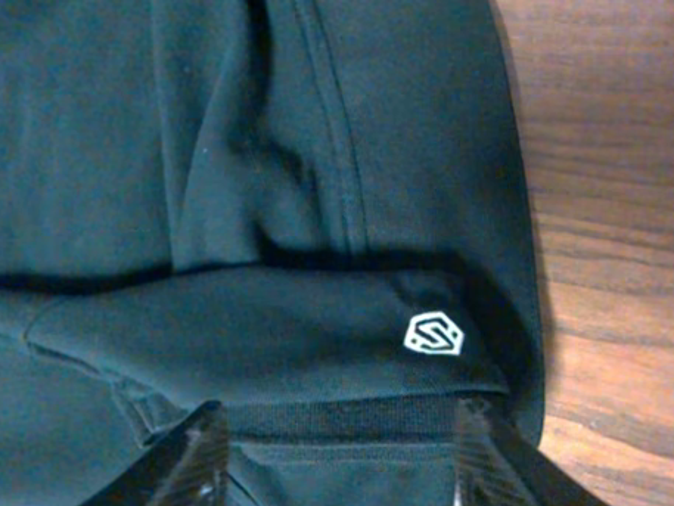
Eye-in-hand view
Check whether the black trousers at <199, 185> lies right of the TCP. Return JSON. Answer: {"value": false}
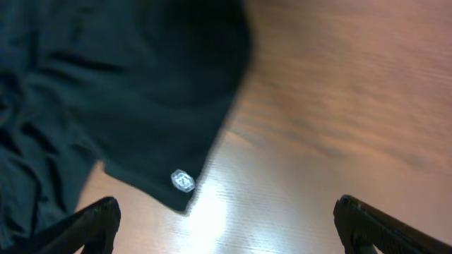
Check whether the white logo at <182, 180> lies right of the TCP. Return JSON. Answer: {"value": false}
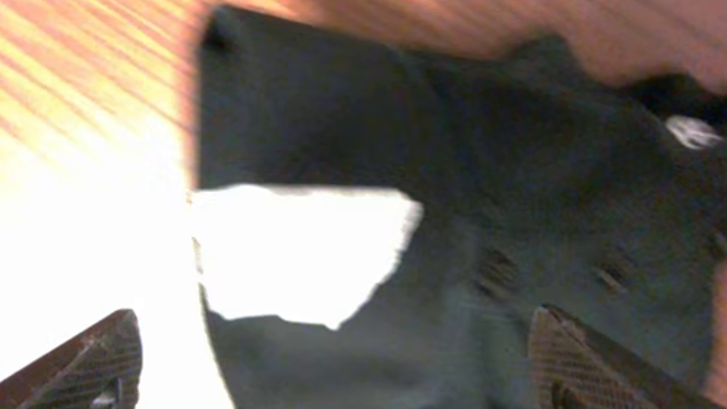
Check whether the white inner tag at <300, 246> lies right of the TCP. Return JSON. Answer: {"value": false}
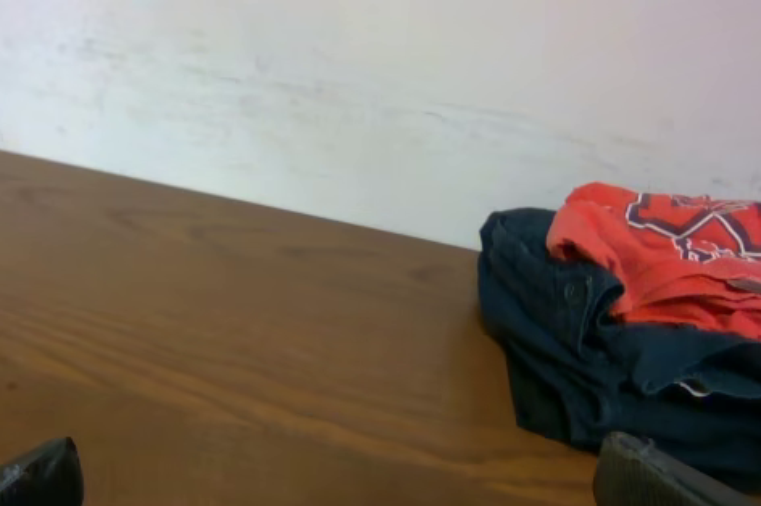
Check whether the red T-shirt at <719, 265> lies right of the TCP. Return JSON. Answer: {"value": true}
